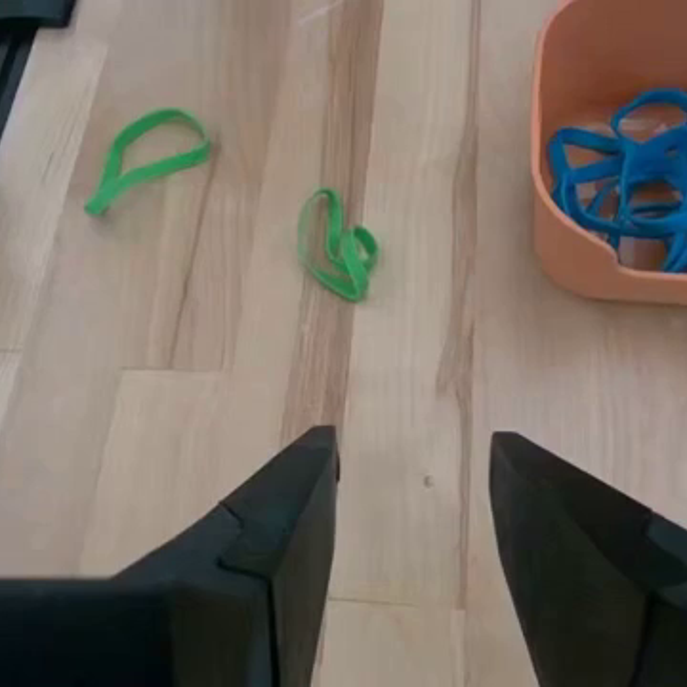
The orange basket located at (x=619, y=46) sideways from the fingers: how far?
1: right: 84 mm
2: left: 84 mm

1

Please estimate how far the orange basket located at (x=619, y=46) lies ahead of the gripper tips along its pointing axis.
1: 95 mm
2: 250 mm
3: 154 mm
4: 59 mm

3

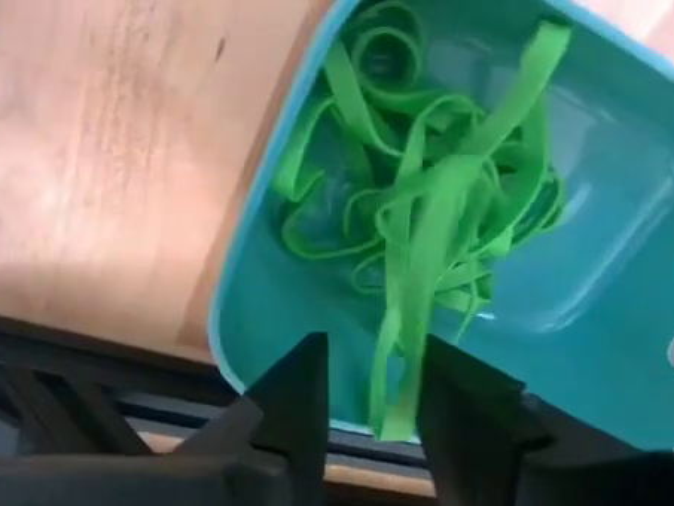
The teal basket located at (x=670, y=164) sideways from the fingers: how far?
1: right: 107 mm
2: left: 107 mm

1

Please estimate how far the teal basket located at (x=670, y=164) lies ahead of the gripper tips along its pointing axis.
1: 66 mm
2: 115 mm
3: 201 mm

1

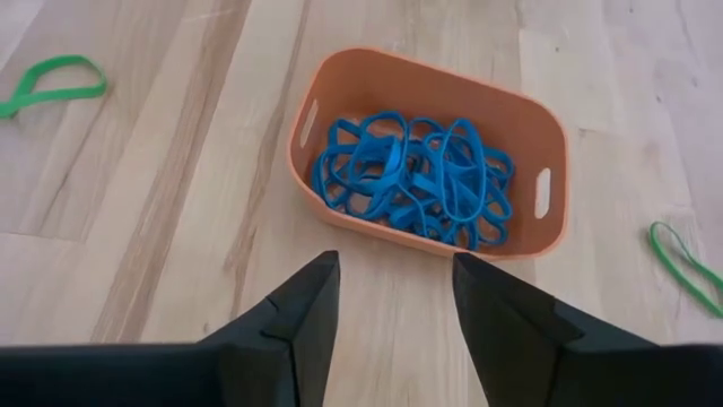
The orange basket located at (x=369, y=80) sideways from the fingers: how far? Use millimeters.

left: 6 mm

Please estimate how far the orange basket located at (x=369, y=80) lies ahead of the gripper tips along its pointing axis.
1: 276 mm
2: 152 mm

2

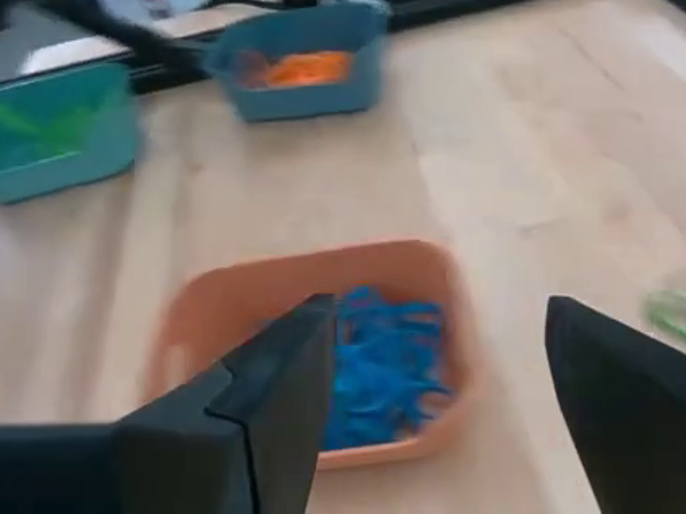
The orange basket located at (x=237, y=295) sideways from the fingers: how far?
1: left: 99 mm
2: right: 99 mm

1

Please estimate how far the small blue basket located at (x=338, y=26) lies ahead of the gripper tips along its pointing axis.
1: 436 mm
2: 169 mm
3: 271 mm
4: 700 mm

1

